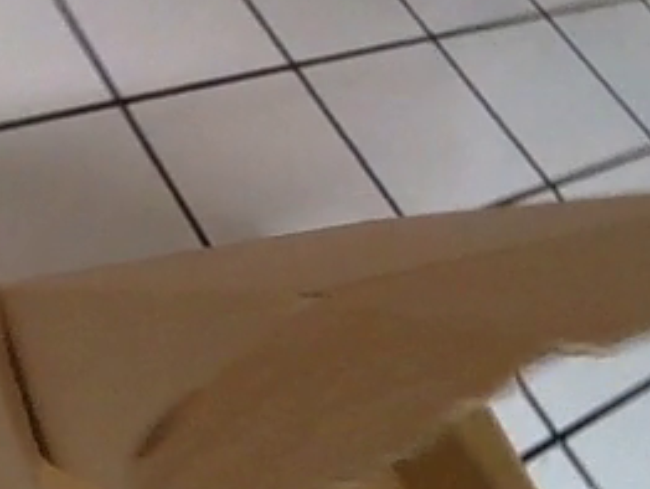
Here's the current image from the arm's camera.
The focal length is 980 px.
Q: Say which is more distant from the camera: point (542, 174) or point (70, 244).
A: Point (542, 174)
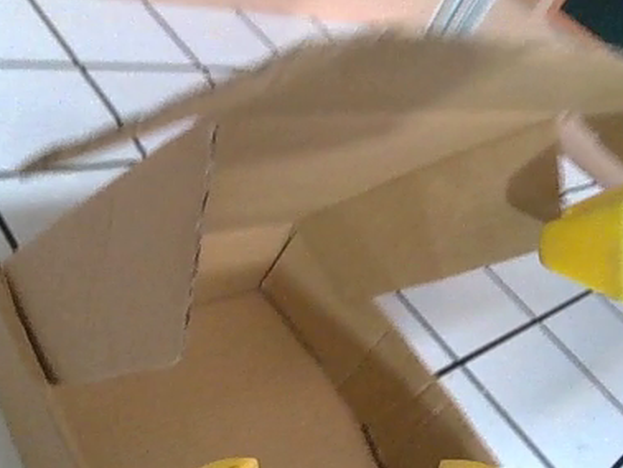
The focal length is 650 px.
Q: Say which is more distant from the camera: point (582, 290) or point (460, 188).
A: Point (582, 290)
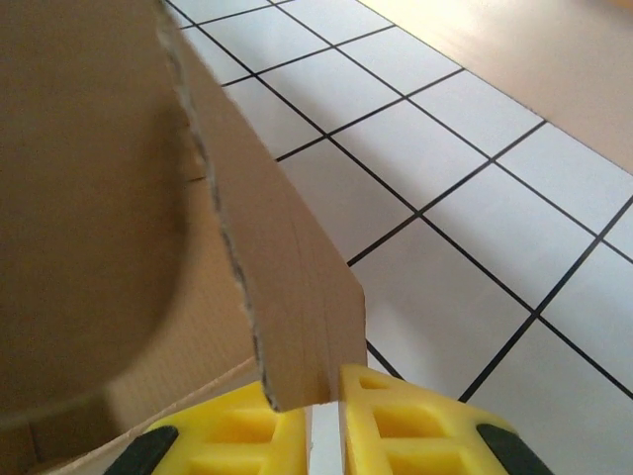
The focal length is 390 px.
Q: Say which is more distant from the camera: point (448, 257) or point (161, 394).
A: Point (448, 257)
